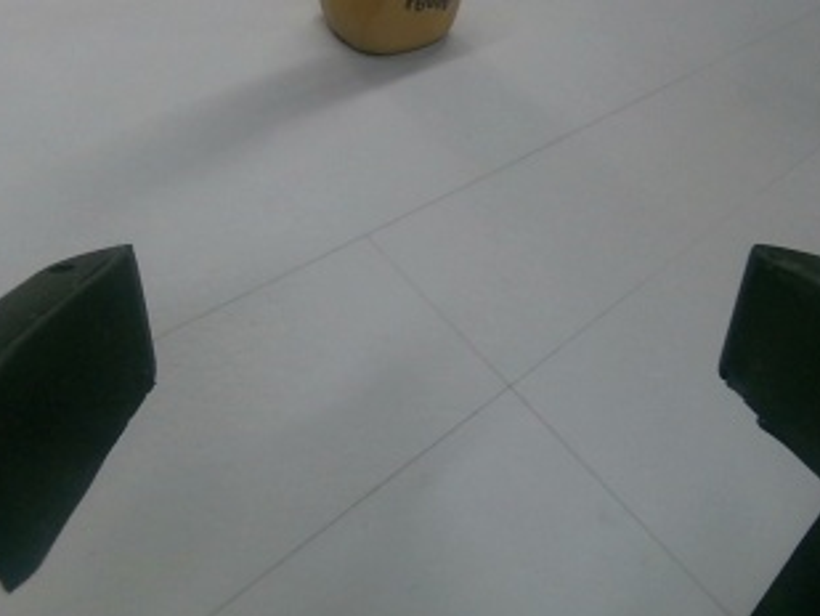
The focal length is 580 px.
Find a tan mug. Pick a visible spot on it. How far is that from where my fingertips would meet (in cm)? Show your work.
Where the fingertips would meet: pixel (426, 293), depth ~ 10.8 cm
Tan mug: pixel (383, 27), depth ~ 32.3 cm
Forward = object depth - fingertip depth = 32.3 - 10.8 = 21.5 cm
Right of the fingertips ~ -1.4 cm
Down from the fingertips ~ -15.9 cm
Total distance = sqrt(forward**2 + right**2 + down**2) = sqrt(21.5**2 + (-1.4)**2 + (-15.9)**2) = 26.8 cm
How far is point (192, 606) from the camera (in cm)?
16.5
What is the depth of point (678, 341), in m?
0.25
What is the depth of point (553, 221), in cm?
28.4
